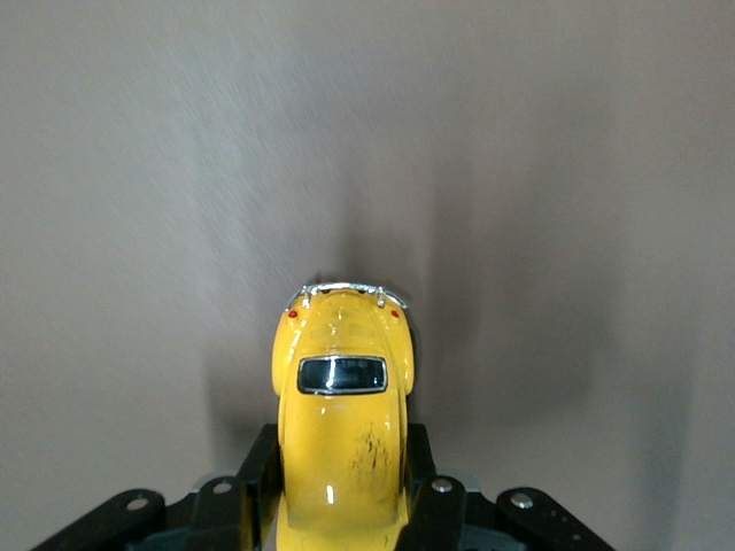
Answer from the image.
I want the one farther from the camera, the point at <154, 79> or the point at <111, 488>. point at <111, 488>
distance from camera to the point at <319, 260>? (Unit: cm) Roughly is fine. 16
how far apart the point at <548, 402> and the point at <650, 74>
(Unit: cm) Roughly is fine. 13
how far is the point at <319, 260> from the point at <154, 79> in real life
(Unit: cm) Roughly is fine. 8
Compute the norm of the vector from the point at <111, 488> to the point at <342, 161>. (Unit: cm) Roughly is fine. 15
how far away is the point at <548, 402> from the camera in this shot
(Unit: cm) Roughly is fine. 17
